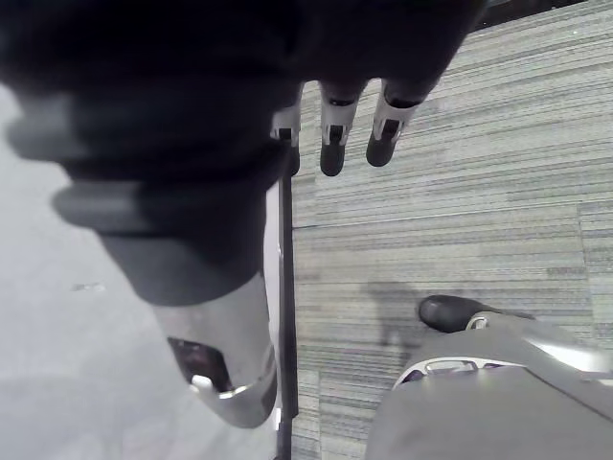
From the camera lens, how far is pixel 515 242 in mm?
539

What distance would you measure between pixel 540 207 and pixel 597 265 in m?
0.131

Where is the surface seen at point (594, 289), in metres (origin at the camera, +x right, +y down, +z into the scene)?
(0.500, 0.084, 0.481)

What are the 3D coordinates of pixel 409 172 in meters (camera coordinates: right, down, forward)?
(0.246, -0.150, 0.642)

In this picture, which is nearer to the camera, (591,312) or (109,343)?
(109,343)

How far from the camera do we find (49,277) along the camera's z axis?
274 mm

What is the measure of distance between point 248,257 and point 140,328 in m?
0.353

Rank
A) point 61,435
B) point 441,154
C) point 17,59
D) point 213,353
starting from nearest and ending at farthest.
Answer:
1. point 17,59
2. point 213,353
3. point 61,435
4. point 441,154

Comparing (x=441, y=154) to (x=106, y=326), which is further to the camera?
(x=441, y=154)

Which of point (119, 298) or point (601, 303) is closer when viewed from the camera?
point (119, 298)

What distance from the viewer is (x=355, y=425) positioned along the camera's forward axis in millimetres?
590

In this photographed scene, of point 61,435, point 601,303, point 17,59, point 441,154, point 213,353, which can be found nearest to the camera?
point 17,59

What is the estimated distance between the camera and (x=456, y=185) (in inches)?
23.55

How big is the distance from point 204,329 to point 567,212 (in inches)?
26.76

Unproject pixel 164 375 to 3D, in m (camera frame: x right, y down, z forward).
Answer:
(-0.174, 0.174, 0.373)

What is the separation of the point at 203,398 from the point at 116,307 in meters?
0.310

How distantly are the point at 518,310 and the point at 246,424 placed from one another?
23.52 inches

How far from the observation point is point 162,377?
0.371 metres

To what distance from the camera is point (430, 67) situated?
0.226 ft

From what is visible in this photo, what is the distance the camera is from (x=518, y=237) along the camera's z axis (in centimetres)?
53.8

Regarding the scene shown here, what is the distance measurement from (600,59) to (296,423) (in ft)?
3.158

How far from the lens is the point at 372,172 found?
0.679 m

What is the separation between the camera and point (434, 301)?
55.8 cm
